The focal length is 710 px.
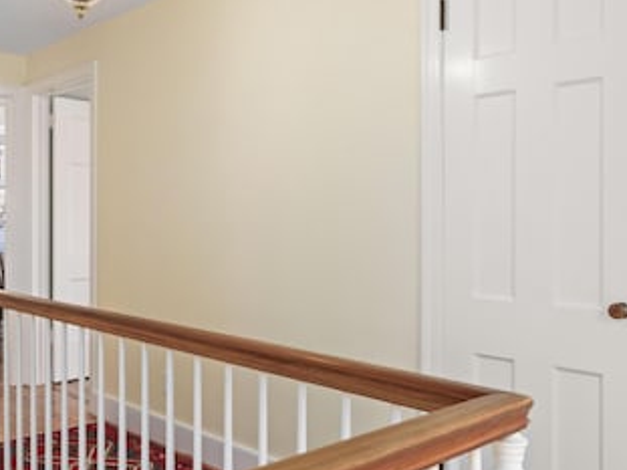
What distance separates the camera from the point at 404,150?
2.55 meters

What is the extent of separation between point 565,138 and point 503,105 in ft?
0.77

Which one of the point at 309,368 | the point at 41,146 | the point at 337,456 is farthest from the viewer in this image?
the point at 41,146

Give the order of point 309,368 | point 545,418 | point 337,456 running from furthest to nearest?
point 545,418 > point 309,368 > point 337,456

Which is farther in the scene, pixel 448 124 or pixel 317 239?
pixel 317 239

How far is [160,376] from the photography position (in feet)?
12.2

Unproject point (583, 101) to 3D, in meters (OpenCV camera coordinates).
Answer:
(0.77, -0.38, 2.09)

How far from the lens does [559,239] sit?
7.07ft

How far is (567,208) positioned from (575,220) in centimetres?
4

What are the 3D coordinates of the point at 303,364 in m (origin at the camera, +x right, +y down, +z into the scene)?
(-0.02, 0.29, 1.58)

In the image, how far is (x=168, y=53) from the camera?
362 cm

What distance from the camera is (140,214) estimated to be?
3850 millimetres

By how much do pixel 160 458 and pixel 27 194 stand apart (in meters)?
2.20

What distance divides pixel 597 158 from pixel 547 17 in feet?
1.49

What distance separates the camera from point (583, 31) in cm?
209

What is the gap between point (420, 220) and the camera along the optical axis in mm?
2495

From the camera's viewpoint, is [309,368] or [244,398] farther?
[244,398]

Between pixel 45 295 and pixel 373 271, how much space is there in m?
3.02

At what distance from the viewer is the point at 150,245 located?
12.4 feet

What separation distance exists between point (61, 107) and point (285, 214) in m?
2.47

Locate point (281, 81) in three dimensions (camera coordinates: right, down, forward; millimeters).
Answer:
(-141, -651, 3016)

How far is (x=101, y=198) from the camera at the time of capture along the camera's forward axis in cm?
415

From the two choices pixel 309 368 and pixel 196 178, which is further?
pixel 196 178
